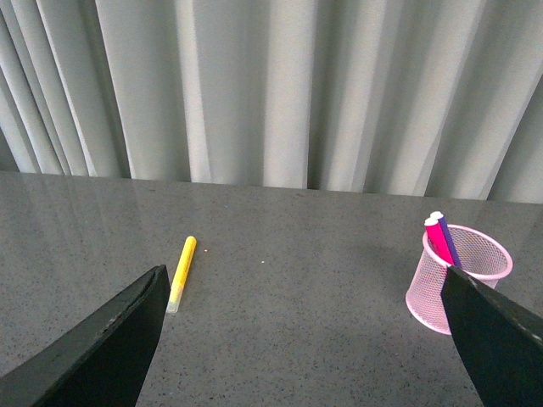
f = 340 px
Relative to my fingertips, how far to the side is the purple pen located at <436, 215>, in m?

Right: 0.176 m

what's the forward distance to the purple pen located at <436, 215> from the fingertips along the gripper's pointing direction
Answer in m.

About 0.244 m

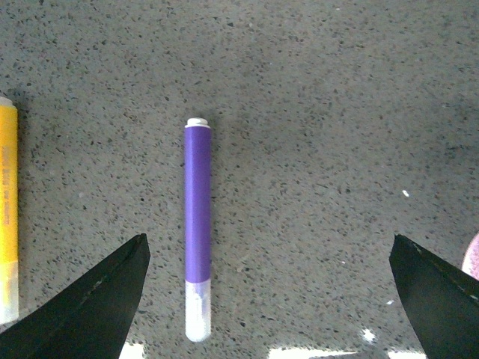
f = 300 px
Relative to my fingertips, how far to the side is the purple pen located at <197, 130>, in m?

Left: 0.033 m

what's the forward distance to the purple pen located at <197, 130> from the fingertips along the gripper's pointing direction
Answer in m.

About 0.089 m

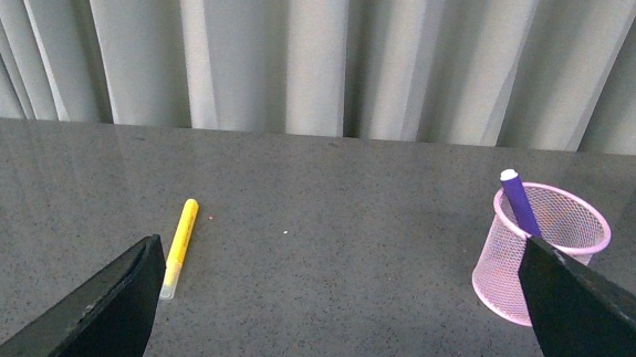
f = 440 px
Relative to my fingertips, how far to the side is the purple pen located at <512, 185>, in m?

Right: 0.175 m

what's the forward distance to the purple pen located at <512, 185> from the fingertips along the gripper's pointing direction
Answer in m.

About 0.237 m

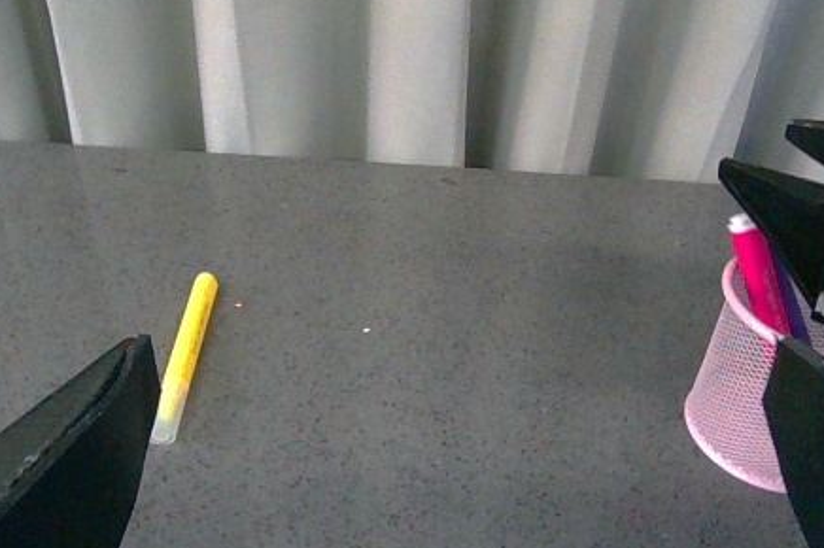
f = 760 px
Relative to my fingertips, how far to the side is the pink pen located at <753, 254>, in m?

Right: 0.160 m

what's the forward distance to the pink pen located at <753, 254> from the fingertips along the gripper's pointing direction
Answer in m.

About 0.211 m

